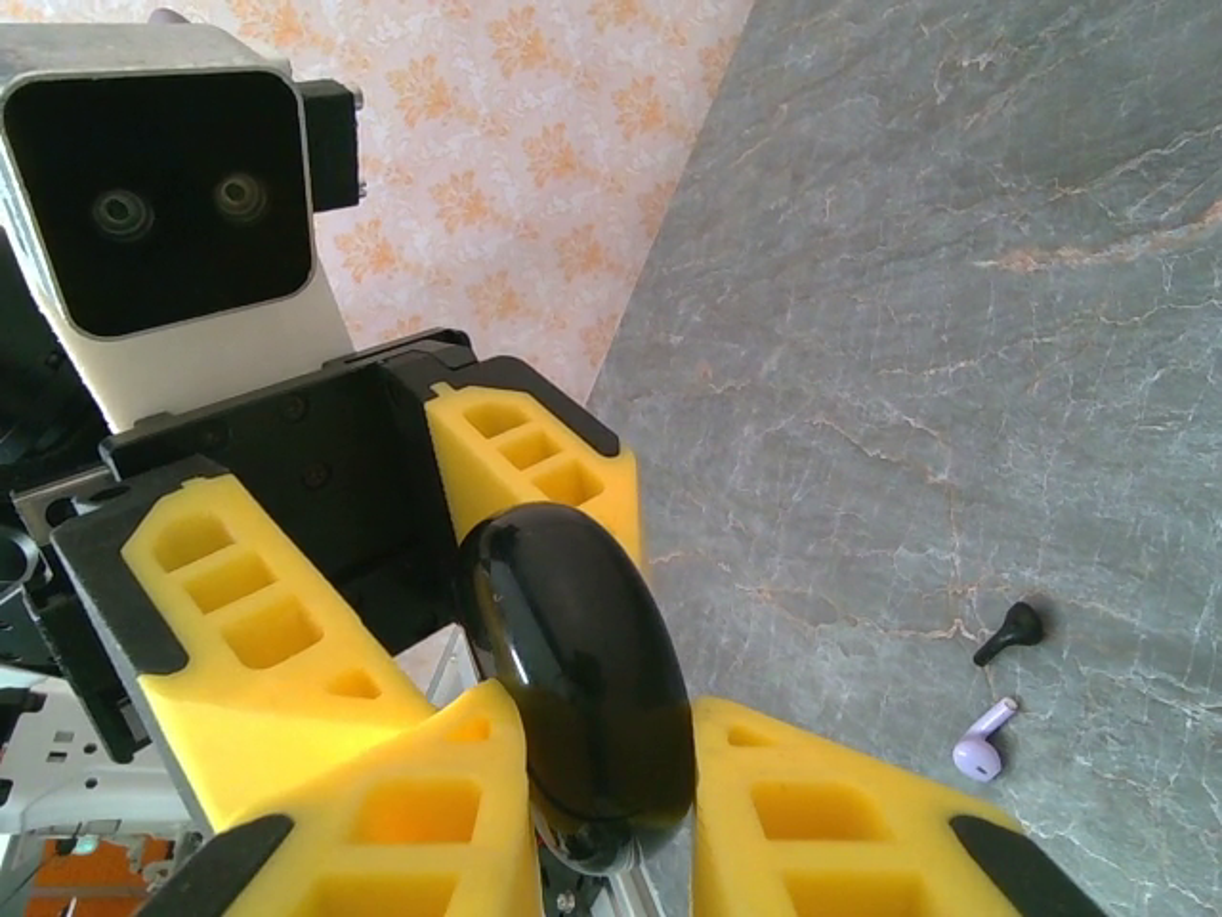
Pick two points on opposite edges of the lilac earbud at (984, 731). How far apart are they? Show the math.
Actual span ~ 2.7 cm
Opposite edges: (972, 777), (991, 707)
Span in pixels = sqrt((991 - 972)**2 + (777 - 707)**2) = 73 px
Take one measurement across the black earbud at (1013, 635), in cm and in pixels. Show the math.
Actual span ~ 2.9 cm
Opposite edges: (985, 664), (1036, 613)
Span in pixels = sqrt((1036 - 985)**2 + (664 - 613)**2) = 72 px
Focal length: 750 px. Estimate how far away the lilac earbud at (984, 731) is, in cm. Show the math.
Depth = focal length * actual span / span in pixels = 750 * 2.7 / 73 = 27.7 cm
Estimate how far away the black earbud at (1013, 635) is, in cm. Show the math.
Depth = focal length * actual span / span in pixels = 750 * 2.9 / 72 = 30.2 cm
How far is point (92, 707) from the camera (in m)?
0.143
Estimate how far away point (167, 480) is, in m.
0.126
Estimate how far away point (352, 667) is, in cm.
9.8
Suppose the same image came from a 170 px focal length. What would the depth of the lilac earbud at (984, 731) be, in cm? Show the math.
Depth = focal length * actual span / span in pixels = 170 * 2.7 / 73 = 6.3 cm
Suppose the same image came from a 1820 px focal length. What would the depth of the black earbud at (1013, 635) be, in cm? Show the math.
Depth = focal length * actual span / span in pixels = 1820 * 2.9 / 72 = 73.3 cm
